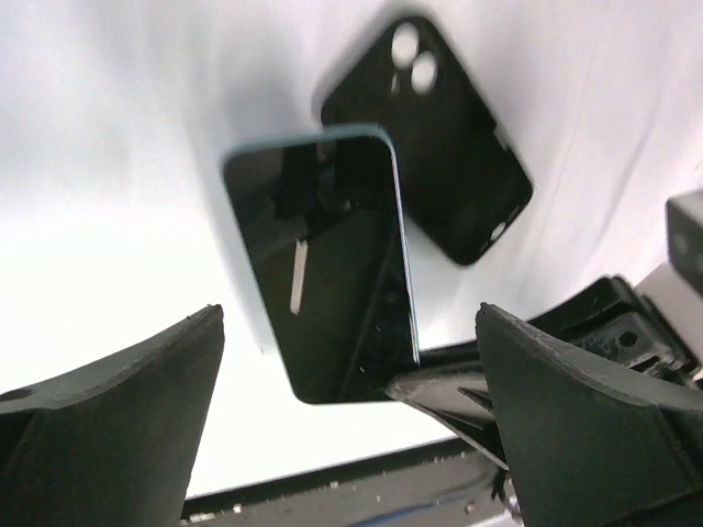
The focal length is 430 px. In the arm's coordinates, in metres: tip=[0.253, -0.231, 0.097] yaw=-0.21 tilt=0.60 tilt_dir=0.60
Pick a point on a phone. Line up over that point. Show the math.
Phone: pixel (315, 200)
Spot straight below the gripper: (300, 258)
Offset right in the image ≈ 0.008 m
Offset up in the image ≈ 0.027 m
Image right, in the arm's axes = (cos(yaw), sin(yaw)) = (cos(-0.21), sin(-0.21)) = (0.978, -0.208)
Image up, in the arm's axes = (-sin(yaw), cos(yaw)) = (0.208, 0.978)
Move = offset right × image right + offset up × image up = 0.008 × (0.978, -0.208) + 0.027 × (0.208, 0.978) = (0.013, 0.025) m
Target = tip + move = (0.253, -0.231) + (0.013, 0.025) = (0.266, -0.206) m
Length of the move = √(0.013² + 0.025²) = 0.028 m
Lined up already (within 0.02 m)? 0.028 ≥ 0.02, so no
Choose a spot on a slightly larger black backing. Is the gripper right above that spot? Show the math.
Slightly larger black backing: pixel (467, 187)
Spot straight below the gripper: (300, 258)
Offset right in the image ≈ 0.124 m
Offset up in the image ≈ 0.007 m
Image right, in the arm's axes = (cos(yaw), sin(yaw)) = (cos(-0.21), sin(-0.21)) = (0.978, -0.208)
Image up, in the arm's axes = (-sin(yaw), cos(yaw)) = (0.208, 0.978)
Move = offset right × image right + offset up × image up = 0.124 × (0.978, -0.208) + 0.007 × (0.208, 0.978) = (0.123, -0.019) m
Target = tip + move = (0.253, -0.231) + (0.123, -0.019) = (0.376, -0.250) m
Length of the move = √(0.123² + (-0.019)²) = 0.124 m
Lined up (within 0.02 m)? 0.124 ≥ 0.02, so no
